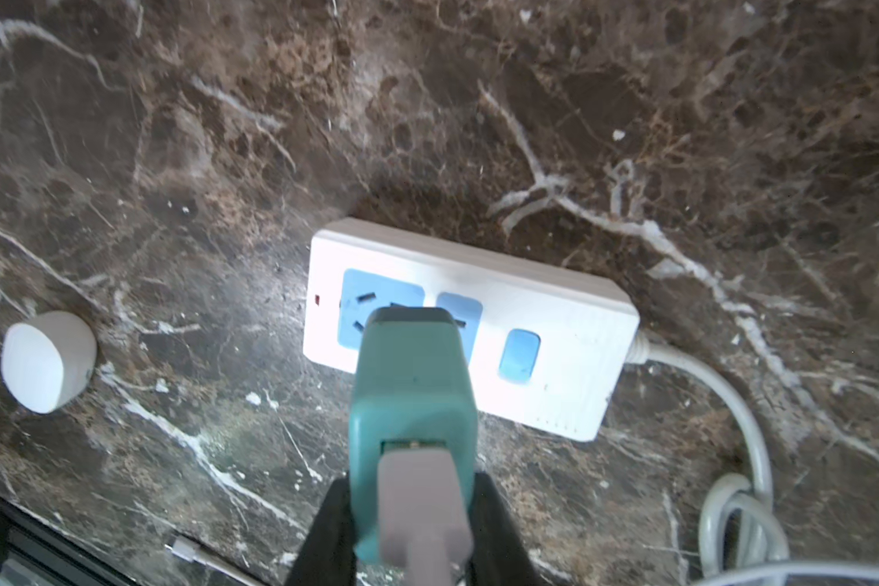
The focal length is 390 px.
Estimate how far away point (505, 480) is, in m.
0.207
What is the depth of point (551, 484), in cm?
20.2
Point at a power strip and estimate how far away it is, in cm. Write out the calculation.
Pixel: (546, 322)
Edge pixels: (308, 275), (621, 368)
Apparent size = sqrt((621 - 308)^2 + (368 - 275)^2) = 327 px
Actual size ≈ 12.6 cm
Depth = focal length * actual size / apparent size = 390 * 12.6 / 327 = 15.0 cm
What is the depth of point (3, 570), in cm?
34.1
